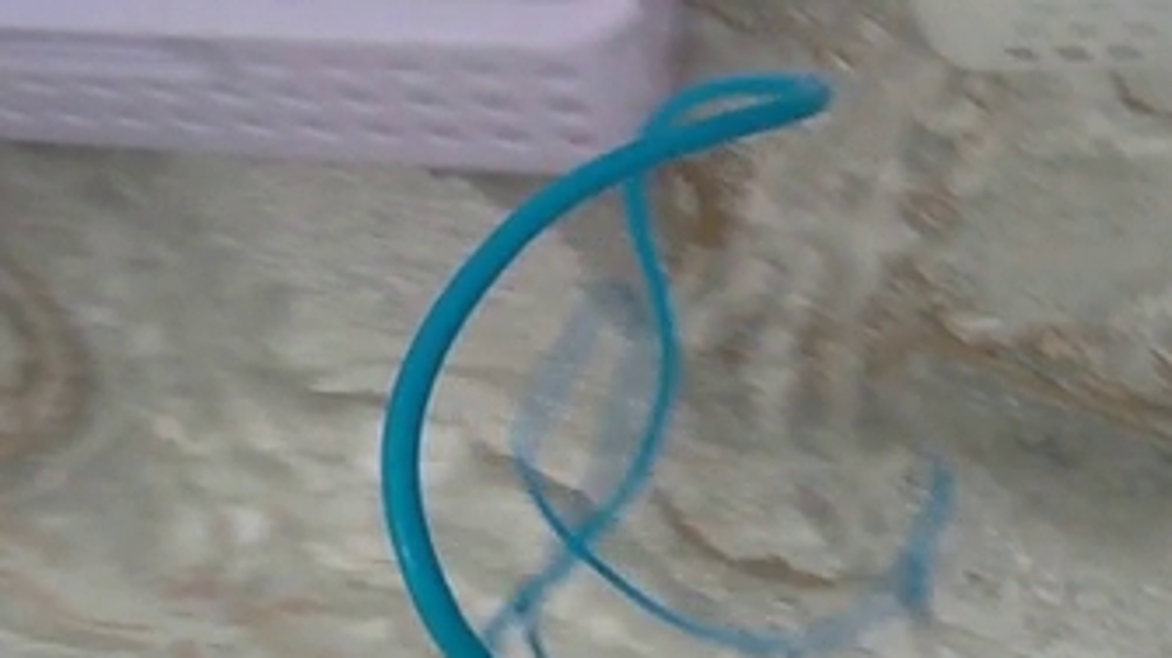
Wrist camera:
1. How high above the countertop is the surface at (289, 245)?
0 mm
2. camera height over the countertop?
278 mm
